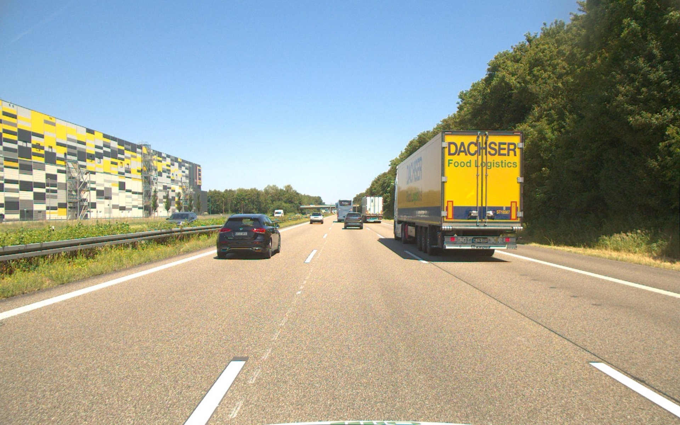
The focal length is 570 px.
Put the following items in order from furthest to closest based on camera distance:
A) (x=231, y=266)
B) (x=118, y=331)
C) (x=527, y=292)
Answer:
(x=231, y=266), (x=527, y=292), (x=118, y=331)

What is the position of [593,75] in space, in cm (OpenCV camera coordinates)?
(1433, -736, 3312)

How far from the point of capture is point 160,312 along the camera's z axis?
8876 mm

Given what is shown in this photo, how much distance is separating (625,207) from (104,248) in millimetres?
22685

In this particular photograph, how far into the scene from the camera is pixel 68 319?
26.9ft

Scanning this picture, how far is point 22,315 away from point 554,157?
105 ft

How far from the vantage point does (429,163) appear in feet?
68.1

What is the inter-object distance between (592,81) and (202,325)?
31.6 meters

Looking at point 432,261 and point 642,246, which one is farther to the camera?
point 642,246

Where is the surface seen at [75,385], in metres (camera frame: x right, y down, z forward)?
(-2.43, 1.51, 5.15)

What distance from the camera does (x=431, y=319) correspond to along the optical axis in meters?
8.36

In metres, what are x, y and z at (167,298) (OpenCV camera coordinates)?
(-3.21, 1.54, 10.29)

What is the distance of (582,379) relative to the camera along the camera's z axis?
17.3 feet

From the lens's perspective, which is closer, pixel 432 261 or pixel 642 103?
pixel 432 261

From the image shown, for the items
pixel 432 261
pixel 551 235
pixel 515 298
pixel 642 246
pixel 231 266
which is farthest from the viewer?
pixel 551 235

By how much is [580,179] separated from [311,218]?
48.3 meters

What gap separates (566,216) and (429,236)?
15.9m

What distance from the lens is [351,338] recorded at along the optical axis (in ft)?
23.5

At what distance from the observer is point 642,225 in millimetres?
24865

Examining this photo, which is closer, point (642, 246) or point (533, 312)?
point (533, 312)

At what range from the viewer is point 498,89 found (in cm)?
5211

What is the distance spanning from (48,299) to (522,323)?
25.8 ft

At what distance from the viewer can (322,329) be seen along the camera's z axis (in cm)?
758
